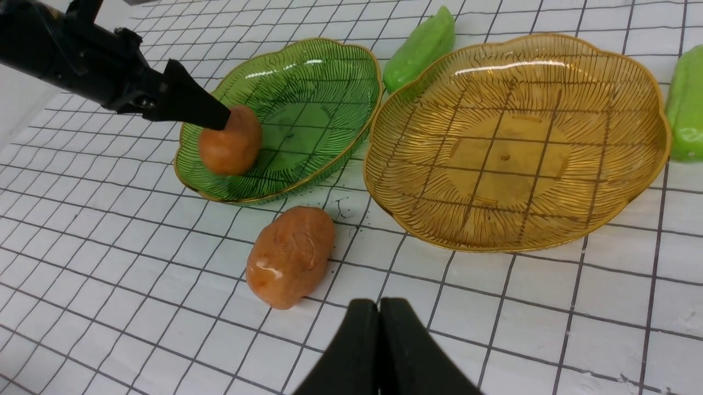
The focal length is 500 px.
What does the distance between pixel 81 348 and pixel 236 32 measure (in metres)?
0.519

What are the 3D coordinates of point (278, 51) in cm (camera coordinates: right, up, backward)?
(-10.3, 19.2, -61.9)

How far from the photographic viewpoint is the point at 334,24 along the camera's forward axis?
0.705 m

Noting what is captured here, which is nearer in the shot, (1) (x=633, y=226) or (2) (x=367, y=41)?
(1) (x=633, y=226)

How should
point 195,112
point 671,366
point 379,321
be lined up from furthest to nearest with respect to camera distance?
point 195,112 → point 671,366 → point 379,321

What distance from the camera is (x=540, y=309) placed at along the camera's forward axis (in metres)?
0.366

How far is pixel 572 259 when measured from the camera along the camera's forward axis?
38.0 cm

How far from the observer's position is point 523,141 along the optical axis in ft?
1.527

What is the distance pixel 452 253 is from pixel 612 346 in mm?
136

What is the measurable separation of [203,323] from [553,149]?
0.359 metres

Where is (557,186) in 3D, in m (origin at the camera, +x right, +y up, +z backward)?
(0.166, 0.017, -0.423)

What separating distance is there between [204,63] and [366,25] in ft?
0.881

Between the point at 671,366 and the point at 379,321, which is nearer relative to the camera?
the point at 379,321

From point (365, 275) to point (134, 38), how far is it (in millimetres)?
286

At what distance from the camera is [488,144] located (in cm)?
47.8

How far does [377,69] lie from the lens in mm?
534

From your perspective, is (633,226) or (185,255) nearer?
(633,226)

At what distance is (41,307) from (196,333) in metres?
0.232

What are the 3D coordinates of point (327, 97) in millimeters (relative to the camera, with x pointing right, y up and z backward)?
(-42, 132, -603)

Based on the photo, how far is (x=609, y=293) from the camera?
1.167 ft

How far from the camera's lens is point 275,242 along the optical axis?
418mm

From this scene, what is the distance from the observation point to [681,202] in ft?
1.240

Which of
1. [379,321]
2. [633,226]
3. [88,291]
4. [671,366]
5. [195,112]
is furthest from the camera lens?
[88,291]
